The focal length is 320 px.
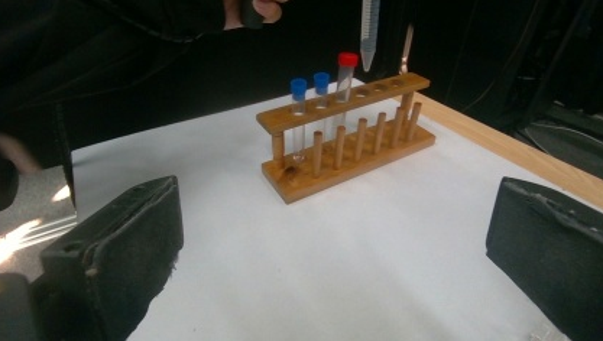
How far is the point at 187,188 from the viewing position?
38.0 centimetres

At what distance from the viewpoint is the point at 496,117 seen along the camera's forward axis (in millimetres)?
1492

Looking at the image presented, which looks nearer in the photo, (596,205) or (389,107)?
(596,205)

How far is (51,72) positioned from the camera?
0.265 metres

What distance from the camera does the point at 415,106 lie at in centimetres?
39.7

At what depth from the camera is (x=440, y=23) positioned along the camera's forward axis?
1342 mm

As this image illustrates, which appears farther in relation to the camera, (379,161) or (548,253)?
(379,161)

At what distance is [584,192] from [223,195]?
0.452 metres

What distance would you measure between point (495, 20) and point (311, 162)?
1248mm

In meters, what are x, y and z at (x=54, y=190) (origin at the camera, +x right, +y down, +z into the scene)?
(-1.068, 0.085, 1.349)

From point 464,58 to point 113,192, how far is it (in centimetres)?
144.9

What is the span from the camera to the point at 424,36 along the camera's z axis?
140.9 centimetres

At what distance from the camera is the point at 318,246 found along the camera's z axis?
310 mm

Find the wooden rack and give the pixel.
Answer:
(346,133)

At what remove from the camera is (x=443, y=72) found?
144.6cm

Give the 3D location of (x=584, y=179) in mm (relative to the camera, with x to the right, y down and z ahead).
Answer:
(378, 13, 416)

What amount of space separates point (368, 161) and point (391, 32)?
49.07 inches

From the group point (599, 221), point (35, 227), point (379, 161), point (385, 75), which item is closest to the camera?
point (599, 221)
